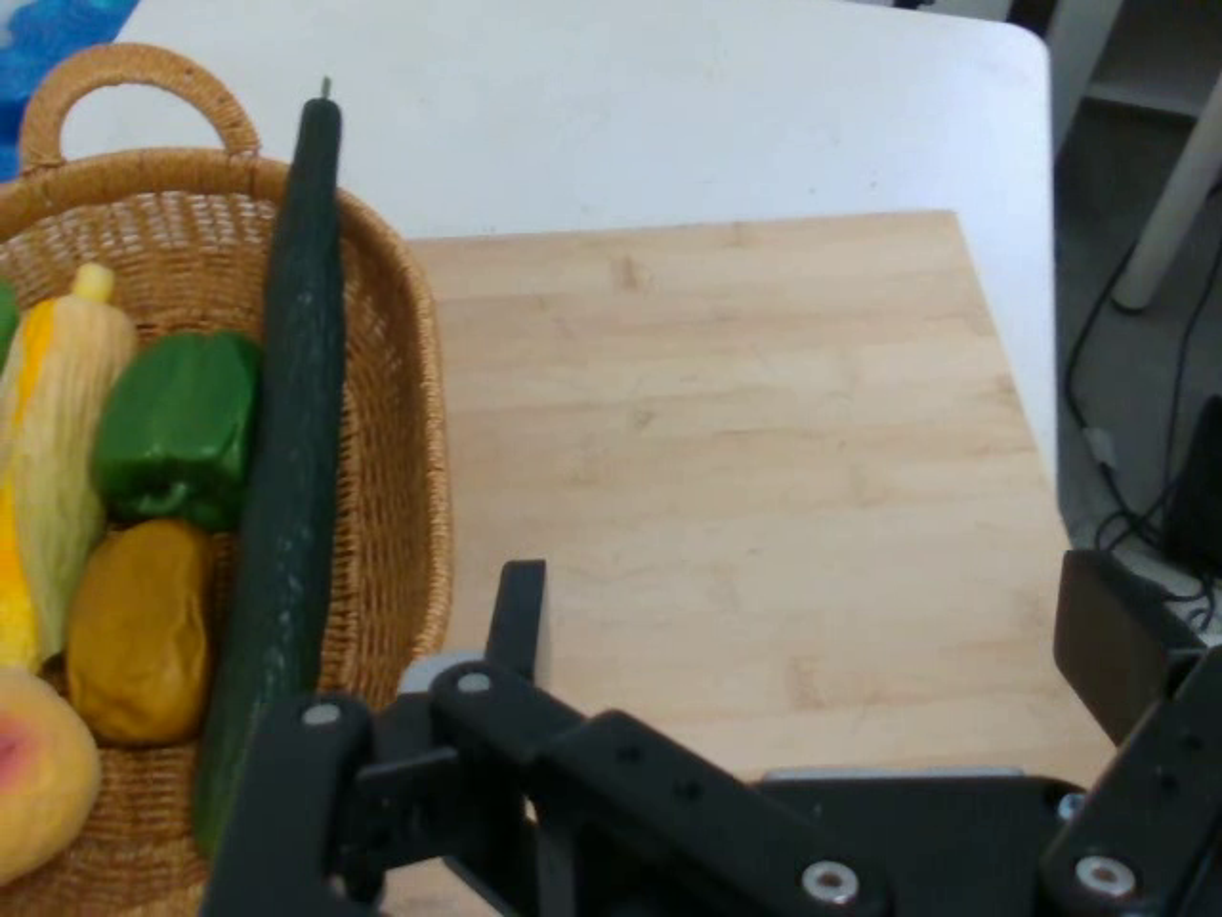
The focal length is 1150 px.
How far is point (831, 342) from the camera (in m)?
0.600
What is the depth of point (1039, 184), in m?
0.685
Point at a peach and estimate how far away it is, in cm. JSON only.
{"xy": [37, 765], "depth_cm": 40.8}
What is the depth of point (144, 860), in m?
0.449
